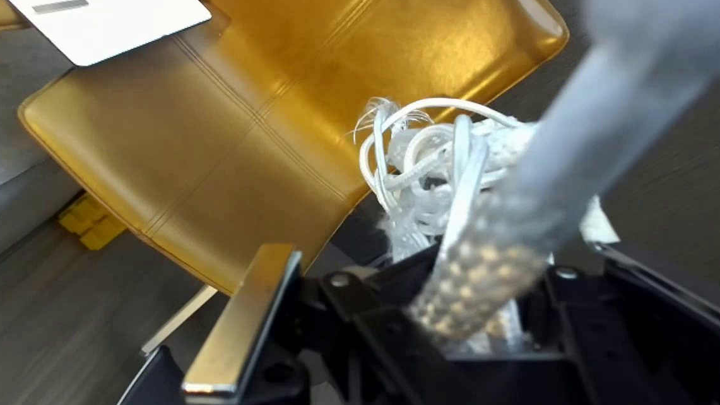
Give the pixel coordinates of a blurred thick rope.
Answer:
[561, 148]

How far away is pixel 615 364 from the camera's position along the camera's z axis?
0.084 metres

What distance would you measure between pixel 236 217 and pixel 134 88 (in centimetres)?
19.7

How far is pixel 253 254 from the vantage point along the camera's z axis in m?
0.596

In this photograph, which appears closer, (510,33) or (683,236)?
(510,33)

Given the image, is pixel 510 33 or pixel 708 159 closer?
pixel 510 33

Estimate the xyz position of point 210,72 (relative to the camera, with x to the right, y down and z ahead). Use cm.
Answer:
(-20.9, -18.2, 65.2)

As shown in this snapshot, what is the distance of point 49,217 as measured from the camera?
4.341 feet

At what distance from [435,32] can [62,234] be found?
1221 mm

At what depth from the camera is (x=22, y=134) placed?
0.666 meters

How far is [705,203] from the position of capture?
1.474 metres

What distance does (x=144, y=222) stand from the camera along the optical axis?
0.517 m

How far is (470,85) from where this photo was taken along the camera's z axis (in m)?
0.662

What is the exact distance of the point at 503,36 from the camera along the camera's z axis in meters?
0.630

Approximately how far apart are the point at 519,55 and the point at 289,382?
636mm

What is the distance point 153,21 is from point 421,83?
35.8 centimetres

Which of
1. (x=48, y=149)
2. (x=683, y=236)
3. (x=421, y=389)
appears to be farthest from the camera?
(x=683, y=236)

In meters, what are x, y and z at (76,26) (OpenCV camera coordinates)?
(-0.298, -0.185, 0.492)
